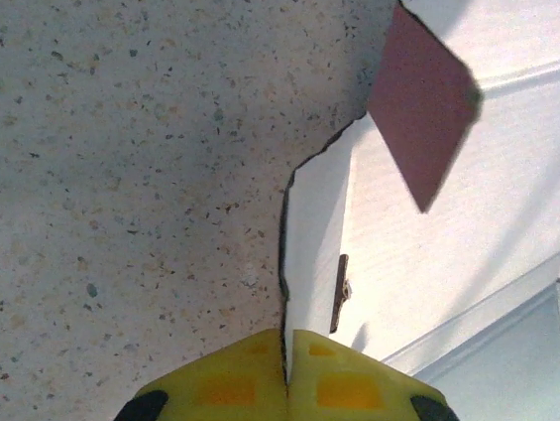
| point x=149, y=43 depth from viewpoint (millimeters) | 148 |
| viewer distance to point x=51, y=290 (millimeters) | 143 |
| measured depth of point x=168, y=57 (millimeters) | 151 |
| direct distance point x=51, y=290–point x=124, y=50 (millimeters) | 94 |
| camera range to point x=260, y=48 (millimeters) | 165 |
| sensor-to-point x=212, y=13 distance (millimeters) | 156 |
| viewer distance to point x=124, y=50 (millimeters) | 144 |
